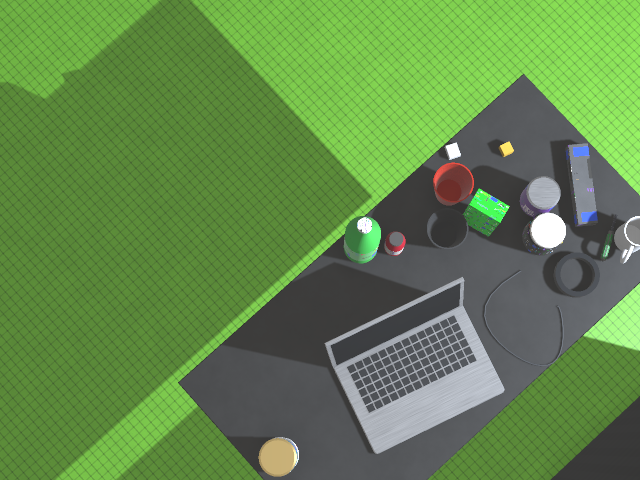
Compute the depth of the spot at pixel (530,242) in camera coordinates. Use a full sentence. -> The spot at pixel (530,242) is at a depth of 2.93 m.
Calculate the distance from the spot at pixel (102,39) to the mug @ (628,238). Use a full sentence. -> The segment joining the spot at pixel (102,39) and the mug @ (628,238) has a length of 1.76 m.
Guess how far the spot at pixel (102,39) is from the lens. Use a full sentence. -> The distance from the camera to the spot at pixel (102,39) comes out to 3.99 m.
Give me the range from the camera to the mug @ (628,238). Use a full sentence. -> The camera depth at the mug @ (628,238) is 3.00 m.
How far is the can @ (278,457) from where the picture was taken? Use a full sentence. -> The camera is separated from the can @ (278,457) by 2.61 m.
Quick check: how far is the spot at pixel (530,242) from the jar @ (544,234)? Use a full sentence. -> The straight-line distance between the spot at pixel (530,242) and the jar @ (544,234) is 0.04 m.
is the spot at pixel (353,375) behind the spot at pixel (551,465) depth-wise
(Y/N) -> N
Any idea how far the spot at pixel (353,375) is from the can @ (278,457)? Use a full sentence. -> The segment joining the spot at pixel (353,375) and the can @ (278,457) has a length of 0.39 m.
